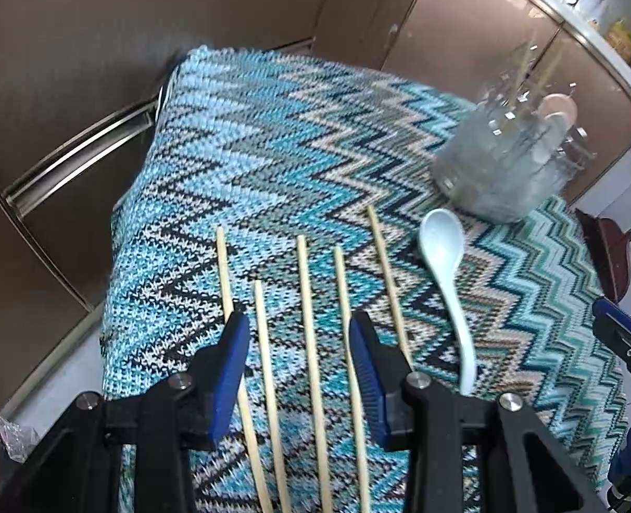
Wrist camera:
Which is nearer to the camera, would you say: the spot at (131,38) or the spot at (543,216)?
spot at (131,38)
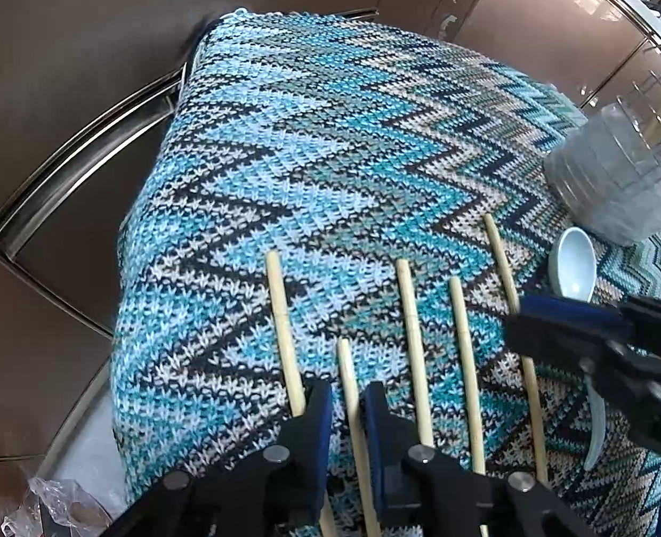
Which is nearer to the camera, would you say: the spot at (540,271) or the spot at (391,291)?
spot at (391,291)
